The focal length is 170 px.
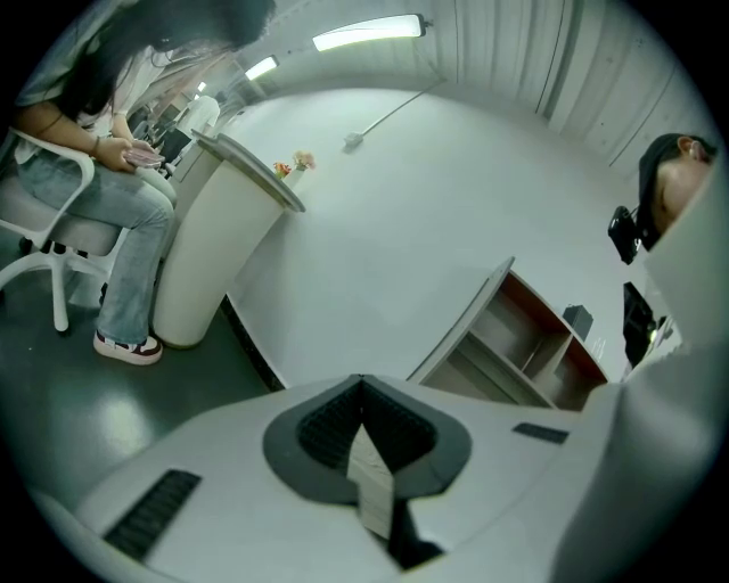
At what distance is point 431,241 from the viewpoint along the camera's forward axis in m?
0.63

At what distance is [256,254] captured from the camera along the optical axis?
87.8 cm

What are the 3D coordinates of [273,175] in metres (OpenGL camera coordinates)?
(-0.236, 0.306, -0.369)

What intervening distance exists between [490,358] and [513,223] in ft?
1.79

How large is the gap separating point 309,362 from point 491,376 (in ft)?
2.27

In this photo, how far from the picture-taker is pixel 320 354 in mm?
666

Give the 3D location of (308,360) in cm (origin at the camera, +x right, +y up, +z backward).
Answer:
(-23.5, -28.5, -67.6)

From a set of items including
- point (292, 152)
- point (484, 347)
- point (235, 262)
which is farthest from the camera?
point (292, 152)

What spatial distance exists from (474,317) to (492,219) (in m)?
0.47

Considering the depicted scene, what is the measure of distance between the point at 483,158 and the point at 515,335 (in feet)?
2.78

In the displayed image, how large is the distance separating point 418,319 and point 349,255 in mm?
381

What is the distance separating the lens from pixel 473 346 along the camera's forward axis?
505 mm

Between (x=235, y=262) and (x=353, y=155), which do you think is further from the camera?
(x=353, y=155)

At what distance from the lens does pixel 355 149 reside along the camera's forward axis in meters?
0.85

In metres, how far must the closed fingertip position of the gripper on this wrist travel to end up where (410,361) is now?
0.52

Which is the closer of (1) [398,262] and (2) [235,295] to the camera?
(1) [398,262]

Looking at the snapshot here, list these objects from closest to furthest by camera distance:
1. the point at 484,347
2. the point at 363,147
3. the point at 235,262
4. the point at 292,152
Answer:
the point at 484,347 < the point at 235,262 < the point at 363,147 < the point at 292,152

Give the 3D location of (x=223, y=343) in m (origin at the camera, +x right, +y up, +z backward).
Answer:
(-0.692, -0.250, -0.693)

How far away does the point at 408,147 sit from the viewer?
0.76 metres

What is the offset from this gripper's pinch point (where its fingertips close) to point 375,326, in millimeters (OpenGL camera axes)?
(34, -71, -521)

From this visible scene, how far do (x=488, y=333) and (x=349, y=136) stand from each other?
1.29 m

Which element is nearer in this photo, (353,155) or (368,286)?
(368,286)

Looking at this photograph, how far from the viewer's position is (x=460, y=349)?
521mm

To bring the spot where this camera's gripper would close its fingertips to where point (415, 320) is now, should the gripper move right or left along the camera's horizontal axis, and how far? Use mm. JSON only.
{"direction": "right", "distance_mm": 174}

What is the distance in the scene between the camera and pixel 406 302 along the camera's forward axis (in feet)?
2.02

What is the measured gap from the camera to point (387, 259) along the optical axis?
0.67m

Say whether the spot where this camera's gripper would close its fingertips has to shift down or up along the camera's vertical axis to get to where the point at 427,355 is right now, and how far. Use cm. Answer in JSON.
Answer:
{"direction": "down", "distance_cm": 16.7}
